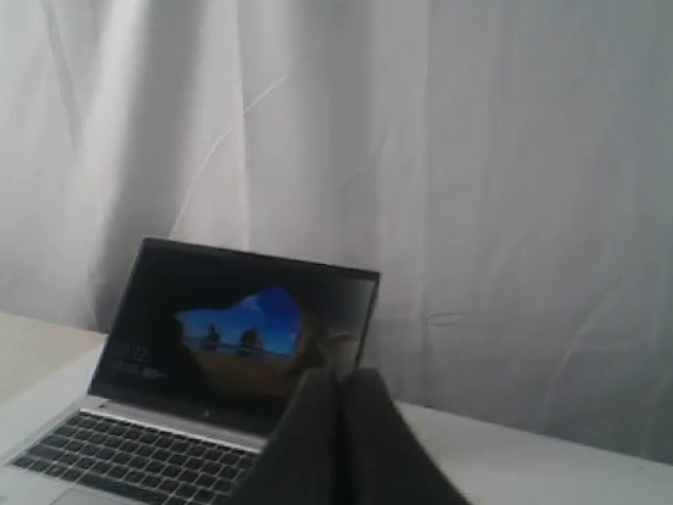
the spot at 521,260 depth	81.6 centimeters
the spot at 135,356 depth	79.1 centimeters
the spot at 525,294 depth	82.8 centimeters
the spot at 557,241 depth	79.6 centimeters
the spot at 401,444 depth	9.1 centimeters
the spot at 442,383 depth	89.6 centimeters
